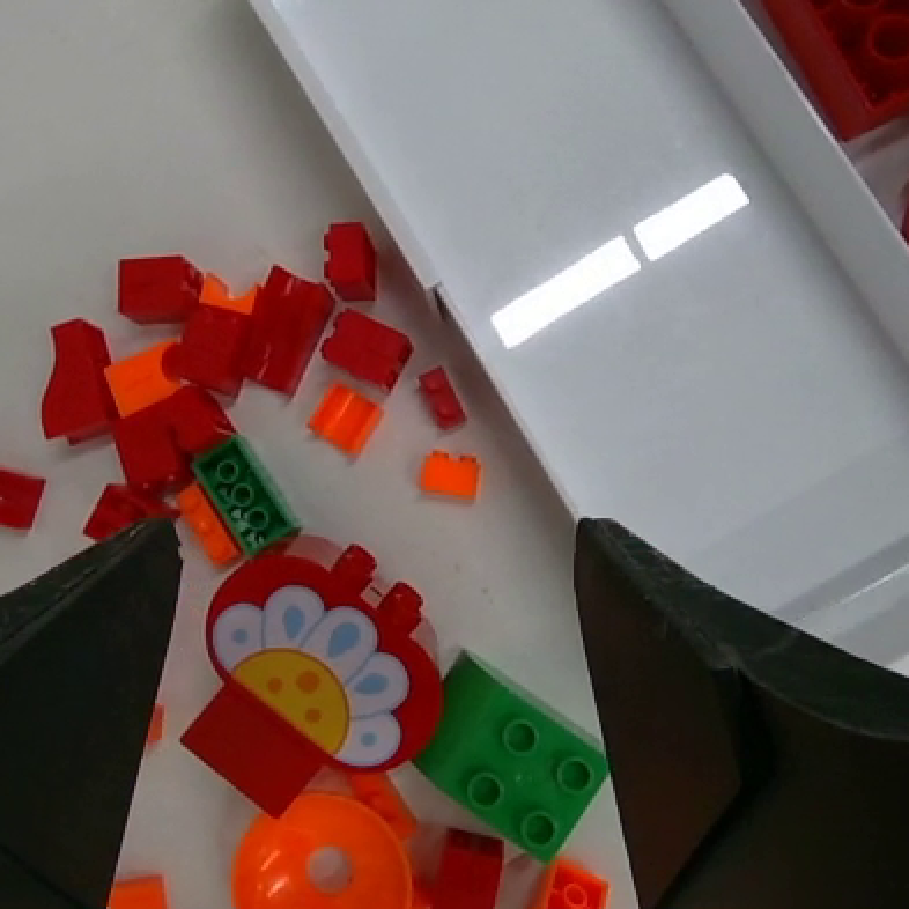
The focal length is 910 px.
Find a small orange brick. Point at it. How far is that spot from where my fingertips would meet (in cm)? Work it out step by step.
Where the fingertips would meet: at (368, 537), depth ≈ 14.9 cm
Small orange brick: at (447, 473), depth ≈ 25.2 cm
Forward = object depth − fingertip depth = 25.2 − 14.9 = 10.3 cm
Right of the fingertips ≈ 1.8 cm
Down from the fingertips ≈ -0.7 cm
Straight-line distance = √(forward² + right² + down²) = √(10.3² + 1.8² + (-0.7)²) = 10.5 cm
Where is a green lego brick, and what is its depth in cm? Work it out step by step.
Position in the image: (507, 759)
Opposite edges: (470, 810), (544, 703)
Apparent size = √((544 − 470)² + (810 − 703)²) = 130 px
Physical size ≈ 3.2 cm
Distance from the camera = focal length × physical size ÷ apparent size = 910 × 3.2 ÷ 130 = 22.4 cm
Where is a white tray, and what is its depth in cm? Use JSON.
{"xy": [683, 285], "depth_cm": 25.3}
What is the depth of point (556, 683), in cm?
24.8
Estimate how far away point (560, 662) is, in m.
0.25
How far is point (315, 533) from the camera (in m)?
0.26
